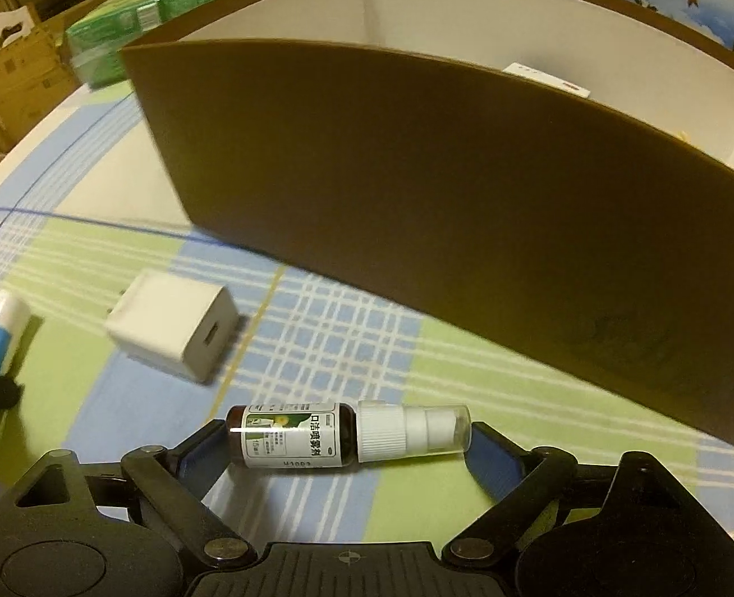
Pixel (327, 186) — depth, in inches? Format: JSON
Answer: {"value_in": 6.1}
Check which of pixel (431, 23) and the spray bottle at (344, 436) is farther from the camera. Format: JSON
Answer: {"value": "pixel (431, 23)"}
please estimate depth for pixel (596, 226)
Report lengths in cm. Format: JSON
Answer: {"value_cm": 11.0}
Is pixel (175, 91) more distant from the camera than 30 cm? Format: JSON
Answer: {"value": false}
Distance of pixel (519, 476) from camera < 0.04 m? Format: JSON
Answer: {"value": false}
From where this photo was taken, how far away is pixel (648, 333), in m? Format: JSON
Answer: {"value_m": 0.129}
